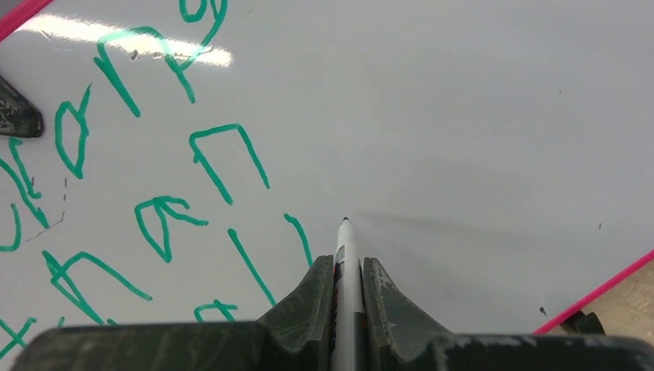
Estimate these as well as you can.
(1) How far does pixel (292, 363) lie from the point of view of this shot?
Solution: Pixel (292, 363) sits 1.9 in from the camera.
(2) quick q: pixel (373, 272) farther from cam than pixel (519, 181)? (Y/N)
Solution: N
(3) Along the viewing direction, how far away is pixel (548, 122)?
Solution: Pixel (548, 122) lies at roughly 7.8 in from the camera.
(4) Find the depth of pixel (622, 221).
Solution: The distance from the camera to pixel (622, 221) is 8.6 in.
